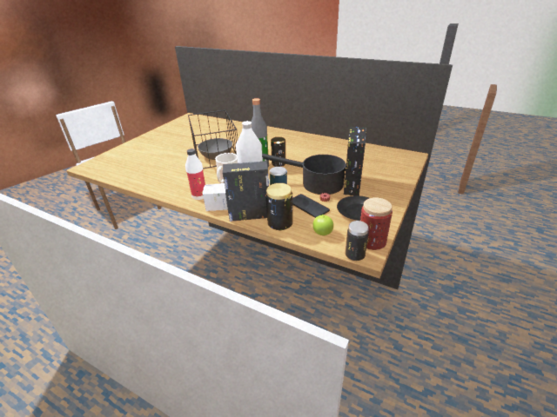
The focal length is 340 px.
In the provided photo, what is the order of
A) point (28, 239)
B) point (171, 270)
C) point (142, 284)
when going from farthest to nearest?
point (28, 239) > point (142, 284) > point (171, 270)

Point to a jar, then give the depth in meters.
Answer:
[357, 241], 0.969 meters

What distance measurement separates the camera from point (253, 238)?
252.8cm

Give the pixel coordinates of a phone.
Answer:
[309,206]

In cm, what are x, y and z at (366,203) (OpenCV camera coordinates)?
(26.3, -1.4, 101.2)

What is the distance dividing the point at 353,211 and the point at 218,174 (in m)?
0.54

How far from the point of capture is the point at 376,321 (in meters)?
1.93

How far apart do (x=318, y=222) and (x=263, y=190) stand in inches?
8.57

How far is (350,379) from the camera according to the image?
5.449 feet

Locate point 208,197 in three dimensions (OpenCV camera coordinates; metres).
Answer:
(-0.254, -0.039, 1.230)

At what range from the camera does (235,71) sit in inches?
73.23

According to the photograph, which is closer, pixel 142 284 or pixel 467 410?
pixel 142 284

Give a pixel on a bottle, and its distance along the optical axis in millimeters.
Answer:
[195, 175], 1267 millimeters

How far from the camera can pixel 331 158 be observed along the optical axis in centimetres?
140.7

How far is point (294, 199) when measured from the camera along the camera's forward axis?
1294 mm

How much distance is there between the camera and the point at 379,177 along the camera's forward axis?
1423 millimetres

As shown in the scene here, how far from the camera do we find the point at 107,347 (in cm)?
144.6

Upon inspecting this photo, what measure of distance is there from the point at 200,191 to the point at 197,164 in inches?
4.42

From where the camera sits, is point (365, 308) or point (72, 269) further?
point (365, 308)

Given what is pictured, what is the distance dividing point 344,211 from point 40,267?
46.15 inches

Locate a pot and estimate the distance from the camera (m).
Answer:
(321,166), 1.437 m
